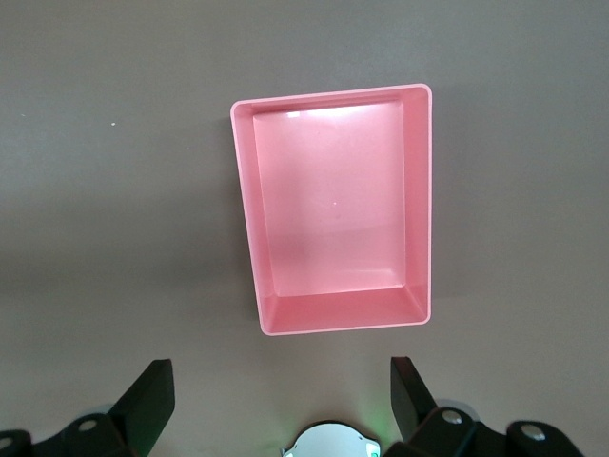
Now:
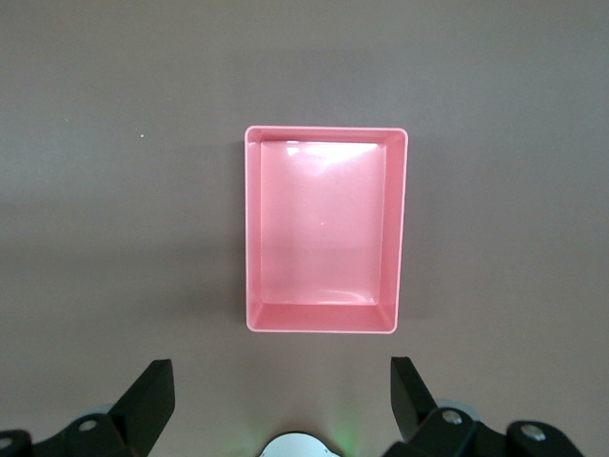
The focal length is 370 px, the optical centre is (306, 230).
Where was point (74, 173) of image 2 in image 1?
[46, 176]
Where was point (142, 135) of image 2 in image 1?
[113, 124]
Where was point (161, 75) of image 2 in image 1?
[122, 47]
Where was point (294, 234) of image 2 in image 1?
[303, 219]
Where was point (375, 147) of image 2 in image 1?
[389, 106]
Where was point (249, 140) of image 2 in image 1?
[238, 118]
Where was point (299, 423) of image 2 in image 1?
[330, 412]
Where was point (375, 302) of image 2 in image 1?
[402, 284]
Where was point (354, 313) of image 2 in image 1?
[380, 300]
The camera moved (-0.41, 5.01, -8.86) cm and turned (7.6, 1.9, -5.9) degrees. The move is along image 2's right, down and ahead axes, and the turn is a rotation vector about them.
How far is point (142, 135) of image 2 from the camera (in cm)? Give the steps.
Same point in image 1: (113, 124)
Lens distortion: small
Corrected for the turn = (113, 124) rotated by (-7.6, -1.9, 5.9) degrees = (113, 155)
Shift in x = 113 - 142 = -29 px
Pixels from centre = 113 - 306 = -193 px
Depth = (focal length · move right - pixels from centre · move ahead) / shift = (370 · (-0.41) - (-193) · (-8.86)) / (-29) = (-151.7 - 1709.98) / (-29) = -1861.68 / (-29) = 64.2 cm
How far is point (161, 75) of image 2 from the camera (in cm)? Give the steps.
Same point in image 1: (122, 47)
Lens distortion: small
Corrected for the turn = (122, 47) rotated by (-7.6, -1.9, 5.9) degrees = (134, 85)
Shift in x = 134 - 161 = -27 px
Pixels from centre = 134 - 306 = -172 px
Depth = (focal length · move right - pixels from centre · move ahead) / shift = (370 · (-0.41) - (-172) · (-8.86)) / (-27) = (-151.7 - 1523.92) / (-27) = -1675.62 / (-27) = 62.1 cm
